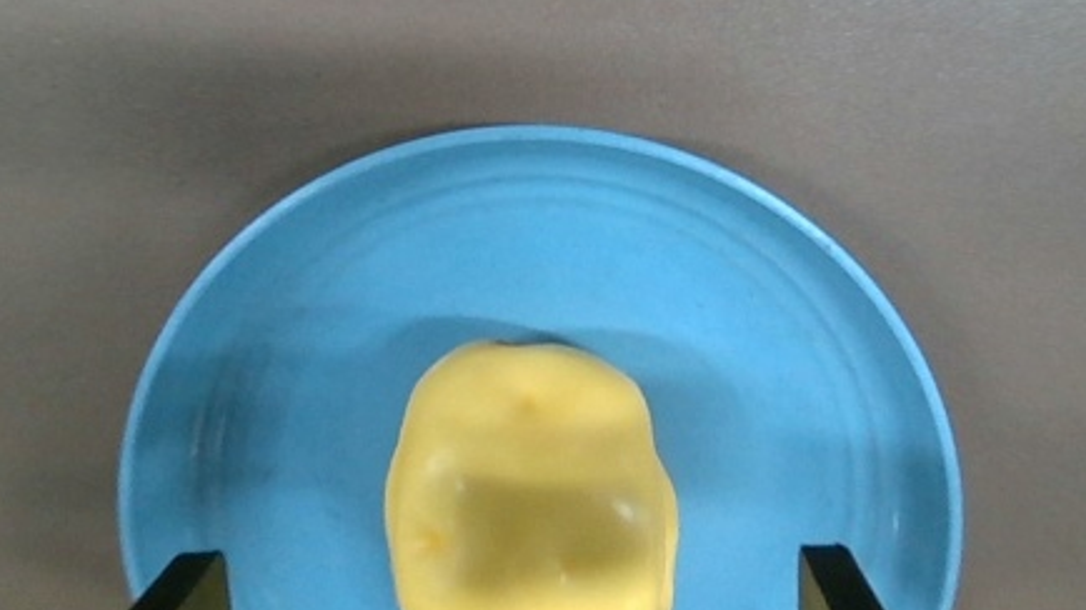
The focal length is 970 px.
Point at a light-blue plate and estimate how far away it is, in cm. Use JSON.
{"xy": [629, 251], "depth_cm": 22.2}
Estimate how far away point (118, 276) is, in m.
0.239
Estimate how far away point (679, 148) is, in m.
0.228
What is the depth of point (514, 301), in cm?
22.8
